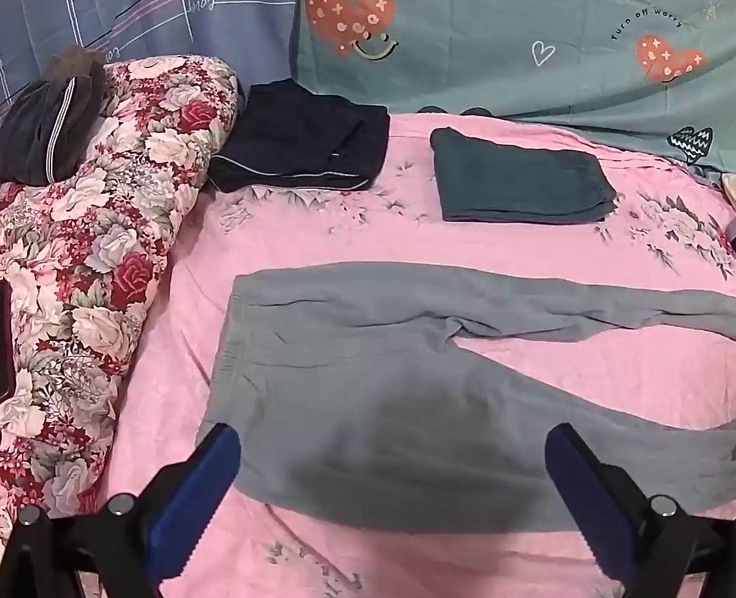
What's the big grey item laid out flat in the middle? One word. Pants
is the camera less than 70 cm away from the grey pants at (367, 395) Yes
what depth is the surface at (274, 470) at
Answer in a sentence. The surface at (274, 470) has a depth from the camera of 27.9 cm.
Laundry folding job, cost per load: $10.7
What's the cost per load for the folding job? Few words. $10.7 per load
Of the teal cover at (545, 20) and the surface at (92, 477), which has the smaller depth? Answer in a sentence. Looking at the teal cover at (545, 20) and the surface at (92, 477), what sits nearer the lens is the surface at (92, 477).
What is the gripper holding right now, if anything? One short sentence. The gripper is open and isn't holding anything.
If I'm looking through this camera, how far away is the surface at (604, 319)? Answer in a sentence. Seen from the camera, the surface at (604, 319) lies at a depth of 36.5 cm.
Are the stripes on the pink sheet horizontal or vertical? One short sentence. The pink sheet isn't striped, it has a floral print.
